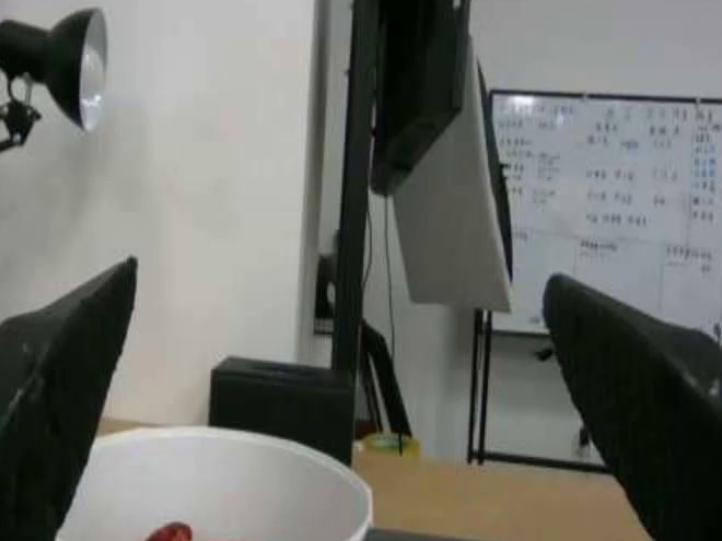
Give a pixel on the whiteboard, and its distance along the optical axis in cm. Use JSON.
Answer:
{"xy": [654, 209], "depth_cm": 295.3}

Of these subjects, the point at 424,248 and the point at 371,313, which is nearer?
the point at 424,248

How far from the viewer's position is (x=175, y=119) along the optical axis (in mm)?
845

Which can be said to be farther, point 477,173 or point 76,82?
point 477,173

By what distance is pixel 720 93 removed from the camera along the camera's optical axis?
2.995 m

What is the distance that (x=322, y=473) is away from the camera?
1.411 ft

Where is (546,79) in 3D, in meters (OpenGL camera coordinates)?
(0.962, 0.757, -2.945)

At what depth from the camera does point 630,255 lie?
2.971 metres

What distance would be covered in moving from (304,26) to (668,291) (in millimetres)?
2764

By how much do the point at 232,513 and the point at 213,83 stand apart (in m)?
0.575

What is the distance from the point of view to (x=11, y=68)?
657mm

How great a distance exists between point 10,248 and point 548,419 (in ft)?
9.435

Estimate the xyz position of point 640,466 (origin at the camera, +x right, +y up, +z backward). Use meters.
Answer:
(0.051, -0.027, -0.103)

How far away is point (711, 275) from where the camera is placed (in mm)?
3004

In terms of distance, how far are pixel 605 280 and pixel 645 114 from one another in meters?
0.669

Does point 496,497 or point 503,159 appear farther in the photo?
point 503,159

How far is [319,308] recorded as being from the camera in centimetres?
215.5

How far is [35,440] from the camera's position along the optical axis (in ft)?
0.244
